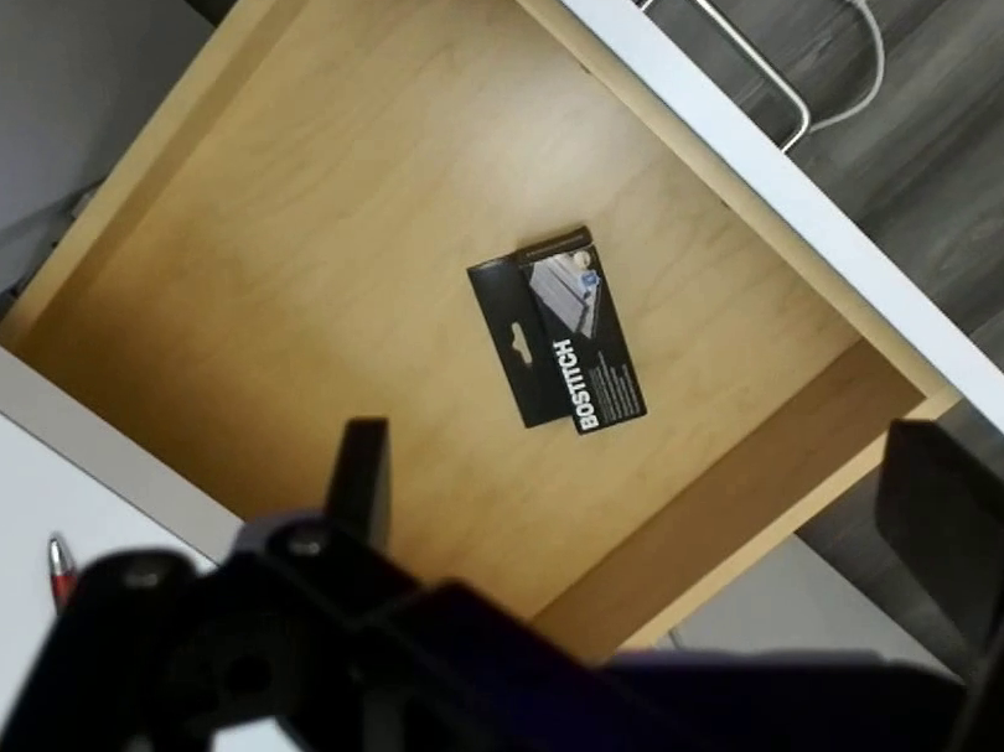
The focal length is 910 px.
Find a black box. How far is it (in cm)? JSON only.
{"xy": [553, 330], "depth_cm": 50.9}
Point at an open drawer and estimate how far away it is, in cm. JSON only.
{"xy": [356, 198], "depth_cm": 50.3}
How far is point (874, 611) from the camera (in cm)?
155.2
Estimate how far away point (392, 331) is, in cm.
53.3
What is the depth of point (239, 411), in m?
0.557
